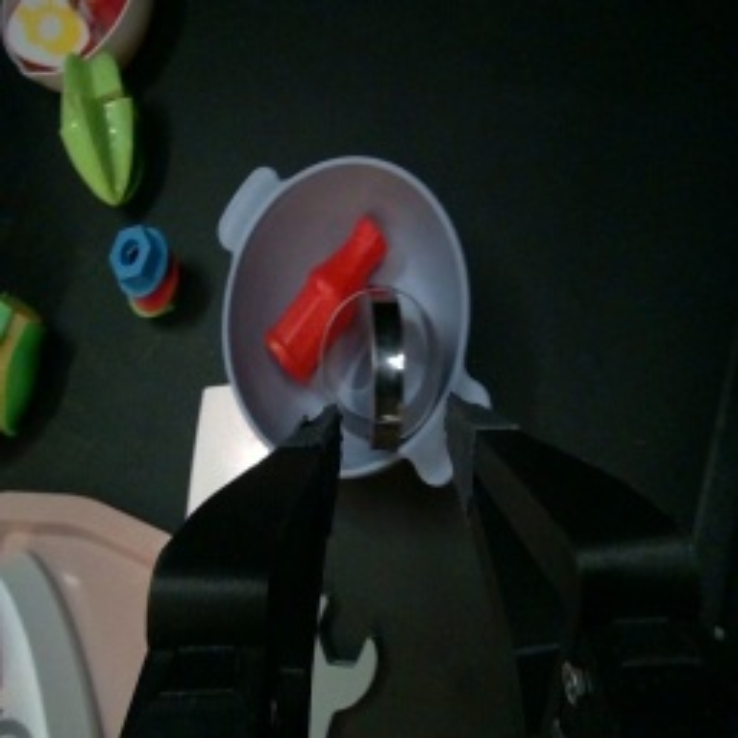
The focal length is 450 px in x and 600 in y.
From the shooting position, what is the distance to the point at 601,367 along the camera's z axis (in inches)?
8.87

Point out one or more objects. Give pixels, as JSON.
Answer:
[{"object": "pale grey bowl", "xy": [275, 220]}, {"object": "green wedge", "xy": [105, 122]}]
